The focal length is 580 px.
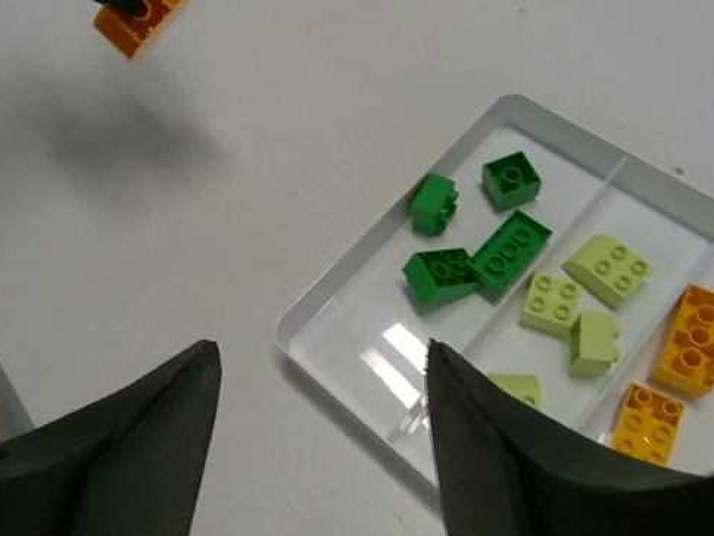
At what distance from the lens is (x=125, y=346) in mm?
423

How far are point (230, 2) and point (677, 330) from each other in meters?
0.50

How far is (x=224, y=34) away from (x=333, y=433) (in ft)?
1.32

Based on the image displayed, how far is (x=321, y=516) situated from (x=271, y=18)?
1.499ft

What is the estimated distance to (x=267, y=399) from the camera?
39.2 centimetres

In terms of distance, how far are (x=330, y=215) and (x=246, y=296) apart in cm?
9.1

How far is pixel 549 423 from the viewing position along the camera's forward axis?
0.09 m

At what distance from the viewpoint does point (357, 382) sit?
1.276ft

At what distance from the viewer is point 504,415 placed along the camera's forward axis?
9.5 cm

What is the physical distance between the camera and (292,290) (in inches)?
16.89

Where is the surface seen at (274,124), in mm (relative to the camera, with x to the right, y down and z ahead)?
(-72, -125, 506)

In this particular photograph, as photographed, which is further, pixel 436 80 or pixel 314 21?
pixel 314 21

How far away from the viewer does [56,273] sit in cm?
46.0

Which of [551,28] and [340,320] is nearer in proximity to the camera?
[340,320]

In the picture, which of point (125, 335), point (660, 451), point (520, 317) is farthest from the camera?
point (125, 335)

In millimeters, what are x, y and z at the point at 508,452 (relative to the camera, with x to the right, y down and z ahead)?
(21, 26, 79)

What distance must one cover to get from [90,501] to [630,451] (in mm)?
334

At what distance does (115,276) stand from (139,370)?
8.5cm

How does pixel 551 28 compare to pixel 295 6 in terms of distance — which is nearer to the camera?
pixel 551 28

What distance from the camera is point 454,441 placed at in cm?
11.0

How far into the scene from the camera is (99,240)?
0.47m

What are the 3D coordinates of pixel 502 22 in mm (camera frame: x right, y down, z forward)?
(132, -221, 530)

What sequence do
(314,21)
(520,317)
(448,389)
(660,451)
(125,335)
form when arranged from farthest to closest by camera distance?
1. (314,21)
2. (125,335)
3. (520,317)
4. (660,451)
5. (448,389)
